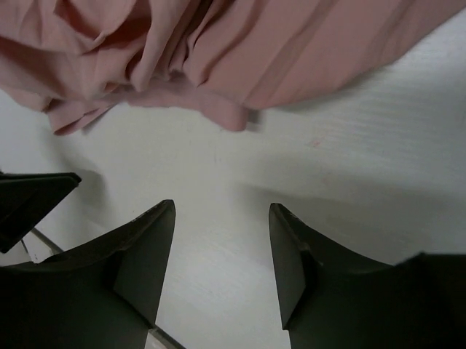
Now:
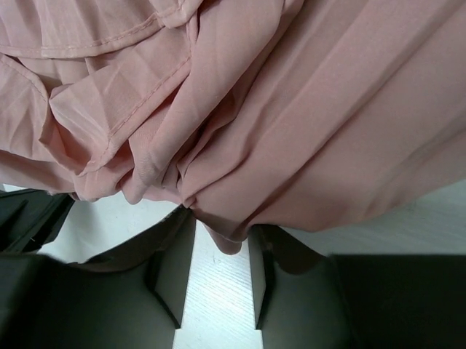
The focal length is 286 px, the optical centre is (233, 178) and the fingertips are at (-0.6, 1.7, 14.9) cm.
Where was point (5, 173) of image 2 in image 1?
[11, 71]
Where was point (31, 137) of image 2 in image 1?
[40, 23]
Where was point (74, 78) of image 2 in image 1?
out of view
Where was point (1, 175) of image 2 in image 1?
[8, 73]
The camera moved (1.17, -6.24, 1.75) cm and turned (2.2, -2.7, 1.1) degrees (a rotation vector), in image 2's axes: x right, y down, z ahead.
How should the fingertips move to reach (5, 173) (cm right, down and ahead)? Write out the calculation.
In image 1: (11, 71)
Lens distortion: small
Without the rotation = (11, 71) rotated by (-2.2, 2.7, -1.1) degrees = (33, 91)
Disparity in y = 91 - 173 = -82 px
Pixels from centre = 91 - 178 = -87 px
Depth = (focal length * move down - pixels from centre * move ahead) / disparity = (286 * (-6.24) - (-87) * 1.75) / (-82) = (-1784.64 - (-152.25)) / (-82) = -1632.39 / (-82) = 19.9 cm
Right of the camera ≈ -16.1 cm
Down from the camera ≈ -0.4 cm
From the fingertips = (right, down, depth) - fingertips = (-16.1, -0.4, 19.9) - (-0.6, 1.7, 14.9) = (-15.5, -2.1, 5.0) cm
Between the fingers? no
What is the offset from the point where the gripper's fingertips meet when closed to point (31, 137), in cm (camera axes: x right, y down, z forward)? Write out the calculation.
In image 1: (40, 23)
Lens distortion: small
Without the rotation = (40, 23) rotated by (-2.2, 2.7, -1.1) degrees = (60, 45)
Disparity in y = 45 - 137 = -92 px
Pixels from centre = 45 - 178 = -133 px
Depth = (focal length * move down - pixels from centre * move ahead) / disparity = (286 * (-6.24) - (-133) * 1.75) / (-92) = (-1784.64 - (-232.75)) / (-92) = -1551.89 / (-92) = 16.9 cm
Right of the camera ≈ -12.1 cm
Down from the camera ≈ -2.5 cm
From the fingertips = (right, down, depth) - fingertips = (-12.1, -2.5, 16.9) - (-0.6, 1.7, 14.9) = (-11.5, -4.2, 2.0) cm
Between the fingers? no
